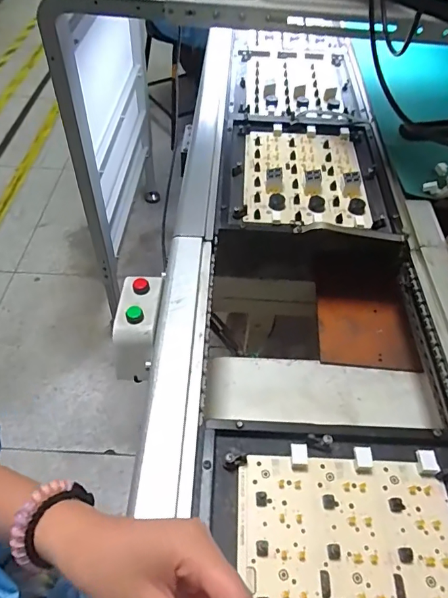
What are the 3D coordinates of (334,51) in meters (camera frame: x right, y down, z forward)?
(0.226, -0.504, 0.890)

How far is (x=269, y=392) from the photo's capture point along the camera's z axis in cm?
52.4

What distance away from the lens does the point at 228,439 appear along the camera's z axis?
1.230 ft

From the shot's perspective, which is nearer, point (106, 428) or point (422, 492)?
point (422, 492)

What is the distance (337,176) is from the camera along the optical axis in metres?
0.62

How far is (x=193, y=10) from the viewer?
0.67 m

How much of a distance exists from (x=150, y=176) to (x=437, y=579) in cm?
157.8

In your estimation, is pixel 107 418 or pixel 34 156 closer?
pixel 107 418

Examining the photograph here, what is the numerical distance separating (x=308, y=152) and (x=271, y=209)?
15.3 centimetres

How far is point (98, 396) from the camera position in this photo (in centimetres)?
119.7

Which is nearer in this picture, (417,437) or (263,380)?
(417,437)

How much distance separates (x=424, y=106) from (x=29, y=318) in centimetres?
118.7

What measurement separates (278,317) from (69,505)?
468 millimetres

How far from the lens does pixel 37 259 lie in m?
1.51

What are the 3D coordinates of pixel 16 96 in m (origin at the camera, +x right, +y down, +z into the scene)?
(-0.989, -0.967, 2.083)

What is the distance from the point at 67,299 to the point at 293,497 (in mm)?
1216

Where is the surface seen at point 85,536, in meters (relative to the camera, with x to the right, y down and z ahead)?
(-0.088, 0.151, 0.278)

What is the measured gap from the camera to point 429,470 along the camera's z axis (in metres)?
0.36

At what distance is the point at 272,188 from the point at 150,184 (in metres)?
1.17

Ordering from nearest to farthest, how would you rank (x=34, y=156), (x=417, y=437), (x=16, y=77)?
(x=417, y=437)
(x=34, y=156)
(x=16, y=77)

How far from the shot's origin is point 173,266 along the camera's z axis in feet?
1.64

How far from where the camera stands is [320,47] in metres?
0.91

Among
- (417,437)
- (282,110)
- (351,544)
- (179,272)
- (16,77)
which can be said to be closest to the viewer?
(351,544)
